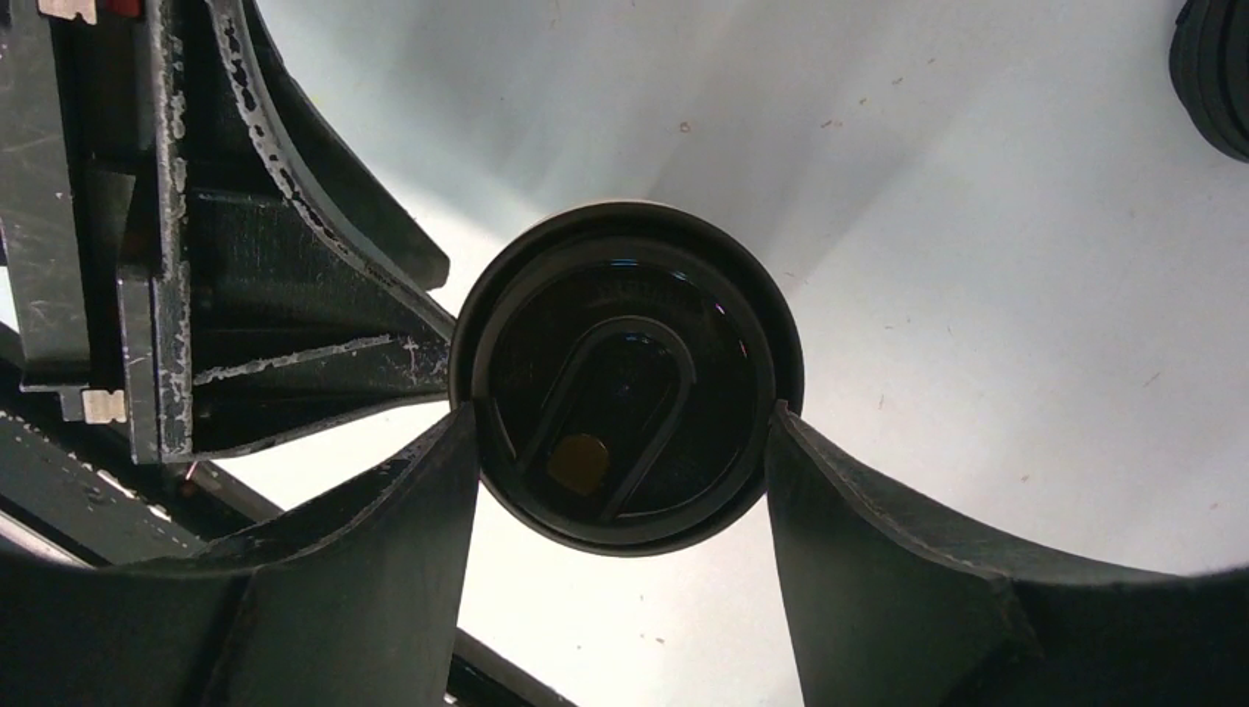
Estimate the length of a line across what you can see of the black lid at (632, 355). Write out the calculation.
Physical size ~ 8.1 cm
Endpoints: (550, 537), (695, 218)
Size in the image = sqrt((695 - 550)**2 + (537 - 218)**2) = 350 px
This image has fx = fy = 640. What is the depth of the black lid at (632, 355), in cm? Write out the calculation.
Depth = focal length * physical size / size in the image = 640 * 8.1 / 350 = 14.8 cm
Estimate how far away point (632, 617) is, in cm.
30.4
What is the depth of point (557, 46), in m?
0.25
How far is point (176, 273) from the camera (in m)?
0.11
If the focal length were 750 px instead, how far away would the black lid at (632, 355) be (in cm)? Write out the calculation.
Depth = focal length * physical size / size in the image = 750 * 8.1 / 350 = 17.4 cm
